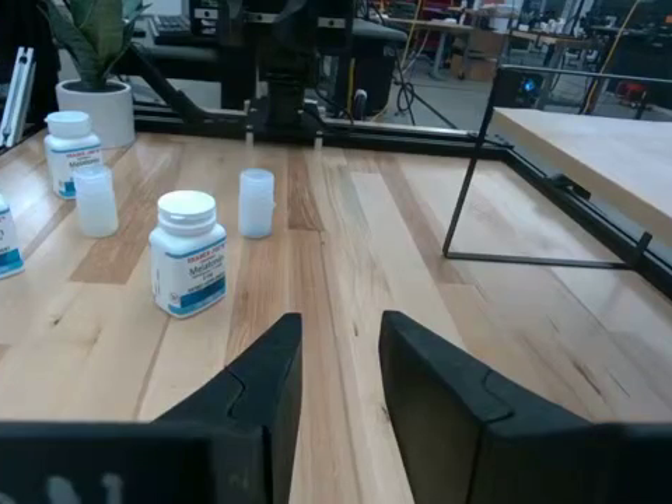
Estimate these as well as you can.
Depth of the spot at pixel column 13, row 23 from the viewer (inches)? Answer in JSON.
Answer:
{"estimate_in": 27.2}
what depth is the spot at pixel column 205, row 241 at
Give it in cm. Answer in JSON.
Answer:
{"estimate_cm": 31.0}
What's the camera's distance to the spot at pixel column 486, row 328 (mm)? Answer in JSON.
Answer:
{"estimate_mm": 348}
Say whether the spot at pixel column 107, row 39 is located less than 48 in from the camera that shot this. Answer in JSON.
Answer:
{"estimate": true}
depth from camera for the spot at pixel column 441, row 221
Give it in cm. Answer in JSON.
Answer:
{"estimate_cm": 51.1}
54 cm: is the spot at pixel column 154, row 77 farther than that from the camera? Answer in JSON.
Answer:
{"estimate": true}
